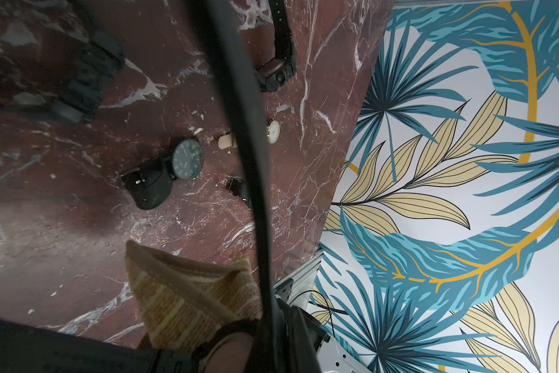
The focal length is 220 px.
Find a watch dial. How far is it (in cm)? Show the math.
Location: (187, 159)
Endpoints: (171, 159), (203, 159)
Span in pixels = 203 - 171 = 32 px
Physical span ≈ 3.4 cm
Depth = focal length · physical span / span in pixels = 220 · 3.4 / 32 = 23.4 cm
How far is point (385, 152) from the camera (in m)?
0.646
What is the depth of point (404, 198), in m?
0.623
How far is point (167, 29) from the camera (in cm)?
18.0
